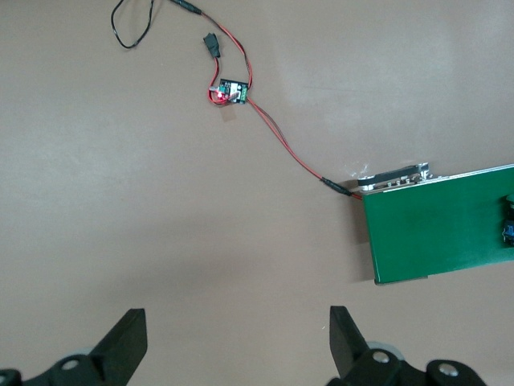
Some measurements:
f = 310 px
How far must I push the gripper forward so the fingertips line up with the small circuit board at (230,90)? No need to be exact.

38 centimetres.

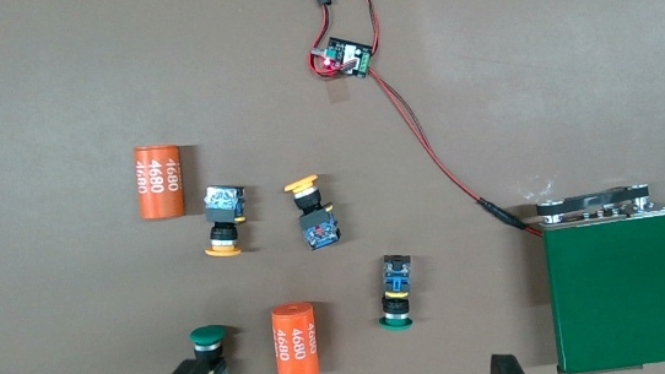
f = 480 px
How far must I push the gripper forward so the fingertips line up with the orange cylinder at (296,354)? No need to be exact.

34 centimetres.

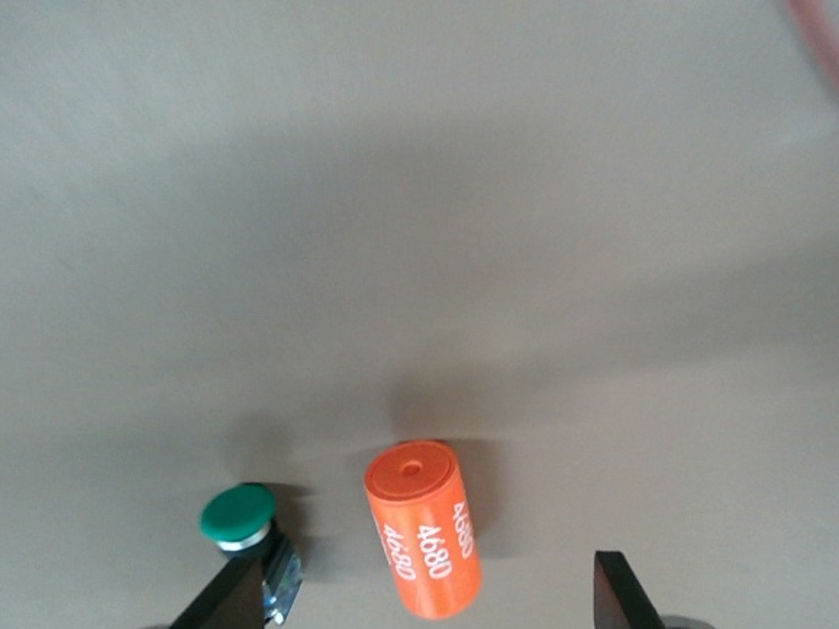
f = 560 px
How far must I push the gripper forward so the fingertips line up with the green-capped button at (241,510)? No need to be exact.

14 centimetres.

